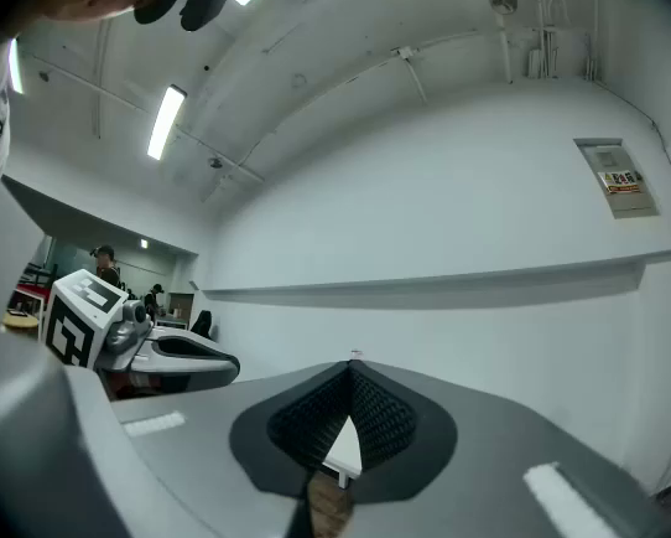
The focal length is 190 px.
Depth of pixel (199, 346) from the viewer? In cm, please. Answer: 18.8 cm.
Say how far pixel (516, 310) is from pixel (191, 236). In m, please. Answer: 4.041 m.
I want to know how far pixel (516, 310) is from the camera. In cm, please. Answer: 63.8 cm.
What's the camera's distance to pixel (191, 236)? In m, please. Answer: 2.801 m.
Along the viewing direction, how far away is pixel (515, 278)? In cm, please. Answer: 67.4 cm.
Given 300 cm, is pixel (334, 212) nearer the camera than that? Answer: Yes.
